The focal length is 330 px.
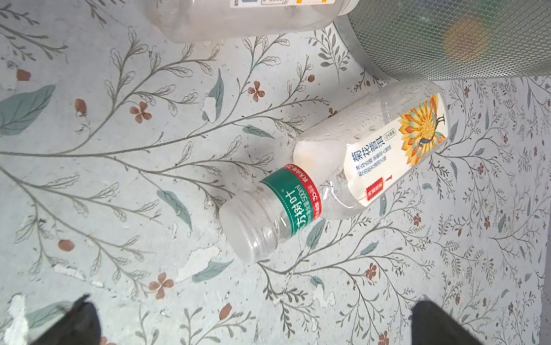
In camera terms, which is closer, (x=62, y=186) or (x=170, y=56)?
(x=62, y=186)

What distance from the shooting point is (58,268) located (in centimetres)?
18.1

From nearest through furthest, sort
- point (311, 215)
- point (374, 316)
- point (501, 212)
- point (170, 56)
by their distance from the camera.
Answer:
point (170, 56)
point (311, 215)
point (374, 316)
point (501, 212)

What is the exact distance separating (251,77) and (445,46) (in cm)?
14.5

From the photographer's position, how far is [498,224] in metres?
0.52

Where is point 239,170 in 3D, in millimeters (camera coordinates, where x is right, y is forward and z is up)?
(-28, 243, 3)

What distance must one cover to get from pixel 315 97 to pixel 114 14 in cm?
16.5

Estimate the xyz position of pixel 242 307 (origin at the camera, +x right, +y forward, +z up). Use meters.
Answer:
(-0.026, 0.256, -0.091)

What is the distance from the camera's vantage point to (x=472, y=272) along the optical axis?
0.48 meters

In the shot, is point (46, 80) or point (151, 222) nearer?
point (46, 80)

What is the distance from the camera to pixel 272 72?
25.3cm

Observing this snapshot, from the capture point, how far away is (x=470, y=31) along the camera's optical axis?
0.748 feet

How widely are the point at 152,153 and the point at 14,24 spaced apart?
9.4cm

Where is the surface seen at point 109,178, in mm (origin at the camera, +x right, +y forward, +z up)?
(-97, 191, -3)

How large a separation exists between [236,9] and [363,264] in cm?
25.7

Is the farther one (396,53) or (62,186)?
(396,53)

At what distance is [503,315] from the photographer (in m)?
0.55

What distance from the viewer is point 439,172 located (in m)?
0.41

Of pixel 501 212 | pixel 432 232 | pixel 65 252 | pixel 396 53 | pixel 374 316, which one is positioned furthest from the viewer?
pixel 501 212

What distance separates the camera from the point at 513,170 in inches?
21.58

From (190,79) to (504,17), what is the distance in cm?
20.5

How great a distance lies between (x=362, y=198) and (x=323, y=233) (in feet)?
0.25

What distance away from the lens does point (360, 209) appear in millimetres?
238
